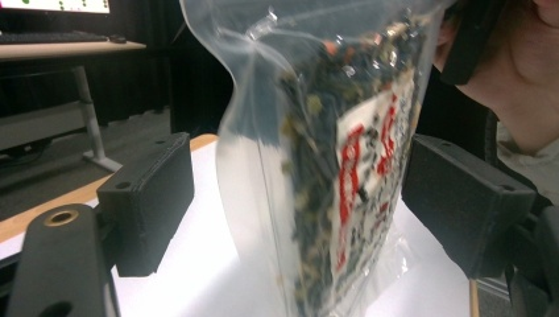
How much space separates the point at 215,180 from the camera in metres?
0.505

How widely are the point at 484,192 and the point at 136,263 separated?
0.095m

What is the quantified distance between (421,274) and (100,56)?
127.5cm

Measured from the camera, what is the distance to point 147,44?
226.1 centimetres

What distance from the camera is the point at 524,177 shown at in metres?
0.287

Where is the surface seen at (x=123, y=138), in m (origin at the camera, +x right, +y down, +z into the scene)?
(-1.130, -0.150, 2.059)

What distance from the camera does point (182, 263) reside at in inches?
13.38

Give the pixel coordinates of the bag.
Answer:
[330,152]

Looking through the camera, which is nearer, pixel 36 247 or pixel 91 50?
pixel 36 247

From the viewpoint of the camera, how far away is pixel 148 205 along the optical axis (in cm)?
7.5

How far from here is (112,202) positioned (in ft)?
0.231

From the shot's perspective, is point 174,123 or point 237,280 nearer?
point 237,280

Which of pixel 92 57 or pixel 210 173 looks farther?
pixel 92 57

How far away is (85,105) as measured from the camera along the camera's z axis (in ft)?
5.137

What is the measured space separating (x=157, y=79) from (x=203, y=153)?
7.008 ft

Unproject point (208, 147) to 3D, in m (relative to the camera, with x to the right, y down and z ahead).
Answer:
(-0.152, -0.025, 0.617)

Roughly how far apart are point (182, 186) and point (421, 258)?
1.233 ft

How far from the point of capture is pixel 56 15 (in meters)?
1.384
